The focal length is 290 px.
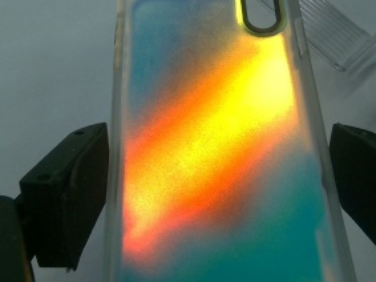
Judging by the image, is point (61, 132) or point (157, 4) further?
point (61, 132)

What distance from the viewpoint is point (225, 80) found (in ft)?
0.307

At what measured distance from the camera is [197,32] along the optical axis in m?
0.099

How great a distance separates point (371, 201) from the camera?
81mm

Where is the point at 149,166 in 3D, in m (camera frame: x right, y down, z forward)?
(-0.012, 0.008, 0.087)

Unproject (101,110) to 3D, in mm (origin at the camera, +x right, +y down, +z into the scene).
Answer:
(-55, -19, 184)

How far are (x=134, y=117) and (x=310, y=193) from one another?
0.187 ft

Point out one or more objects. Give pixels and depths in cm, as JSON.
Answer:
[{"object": "iridescent case", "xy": [219, 162], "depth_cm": 8.6}]

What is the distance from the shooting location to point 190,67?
0.313ft

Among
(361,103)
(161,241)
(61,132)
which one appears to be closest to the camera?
(161,241)

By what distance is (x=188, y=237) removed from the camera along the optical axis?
0.080 meters

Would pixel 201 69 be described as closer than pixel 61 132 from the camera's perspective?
Yes

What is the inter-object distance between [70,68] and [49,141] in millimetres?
56

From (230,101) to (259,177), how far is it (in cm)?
2.5

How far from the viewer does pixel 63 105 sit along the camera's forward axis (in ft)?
0.585

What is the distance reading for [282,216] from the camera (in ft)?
0.264

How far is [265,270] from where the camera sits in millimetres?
77

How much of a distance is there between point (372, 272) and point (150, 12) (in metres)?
0.204
